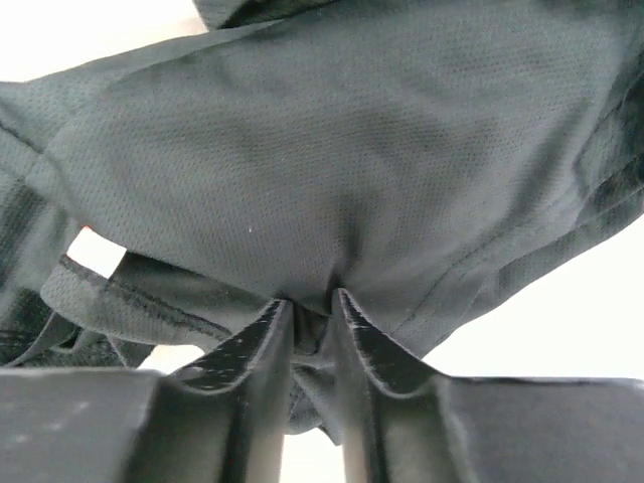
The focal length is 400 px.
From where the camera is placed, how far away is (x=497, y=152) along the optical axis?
12.1cm

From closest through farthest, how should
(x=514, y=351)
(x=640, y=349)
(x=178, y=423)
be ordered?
(x=178, y=423) → (x=514, y=351) → (x=640, y=349)

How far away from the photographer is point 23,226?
11.2 cm

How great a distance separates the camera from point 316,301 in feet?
0.448

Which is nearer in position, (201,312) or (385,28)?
(385,28)

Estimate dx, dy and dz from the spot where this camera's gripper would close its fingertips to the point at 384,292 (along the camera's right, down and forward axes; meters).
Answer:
(0.028, -0.002, 0.000)

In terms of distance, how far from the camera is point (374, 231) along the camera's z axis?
127 millimetres

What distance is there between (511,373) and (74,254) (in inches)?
8.02

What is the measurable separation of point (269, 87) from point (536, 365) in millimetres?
196

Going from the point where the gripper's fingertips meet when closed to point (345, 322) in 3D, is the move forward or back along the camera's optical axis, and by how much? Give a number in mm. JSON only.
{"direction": "back", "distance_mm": 40}

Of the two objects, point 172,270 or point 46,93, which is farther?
point 172,270

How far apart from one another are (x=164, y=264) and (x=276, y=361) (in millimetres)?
55

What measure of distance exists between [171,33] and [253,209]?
0.178ft

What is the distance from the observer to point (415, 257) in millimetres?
138

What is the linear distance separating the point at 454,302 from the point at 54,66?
0.513ft

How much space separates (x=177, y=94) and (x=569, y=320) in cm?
20.4

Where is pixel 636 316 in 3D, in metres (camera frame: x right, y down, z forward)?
(0.169, 0.038, 0.209)

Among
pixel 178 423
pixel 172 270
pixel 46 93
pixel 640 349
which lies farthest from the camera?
pixel 640 349

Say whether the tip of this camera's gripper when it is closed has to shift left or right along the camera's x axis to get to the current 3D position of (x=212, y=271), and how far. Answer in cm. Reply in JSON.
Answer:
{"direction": "left", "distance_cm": 2.8}

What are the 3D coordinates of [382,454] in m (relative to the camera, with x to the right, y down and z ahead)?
(0.008, 0.027, 0.051)

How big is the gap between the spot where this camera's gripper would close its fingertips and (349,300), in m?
0.024

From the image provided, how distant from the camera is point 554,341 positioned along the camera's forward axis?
20.2 centimetres

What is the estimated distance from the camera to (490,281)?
0.546 feet

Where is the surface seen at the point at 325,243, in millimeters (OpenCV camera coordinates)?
(1, -1, 124)

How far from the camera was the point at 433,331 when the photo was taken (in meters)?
0.168

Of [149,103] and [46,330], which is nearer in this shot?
[149,103]

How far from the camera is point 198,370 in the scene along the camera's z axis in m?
0.075
